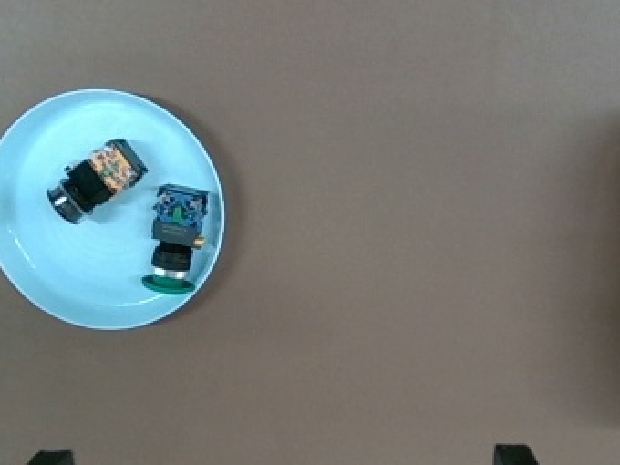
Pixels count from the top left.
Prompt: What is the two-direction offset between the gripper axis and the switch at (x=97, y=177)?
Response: 16.4 centimetres to the left and 4.3 centimetres up should do it.

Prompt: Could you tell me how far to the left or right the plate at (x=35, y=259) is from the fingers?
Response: Just about 22.4 centimetres to the left.

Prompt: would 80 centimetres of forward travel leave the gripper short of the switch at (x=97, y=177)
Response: Nope

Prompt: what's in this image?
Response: A light blue plate with two push-button-style switch parts on it, one with a green end, sits on a brownish surface, with dark gripper tips at the bottom edge.

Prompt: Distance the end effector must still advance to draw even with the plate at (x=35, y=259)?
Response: The plate at (x=35, y=259) is 38.7 centimetres ahead.

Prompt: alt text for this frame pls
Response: Wrist-camera view of a round dish holding a pair of small electrical components on a plain brown surface.

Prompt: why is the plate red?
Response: It isn't red, it's light blue.

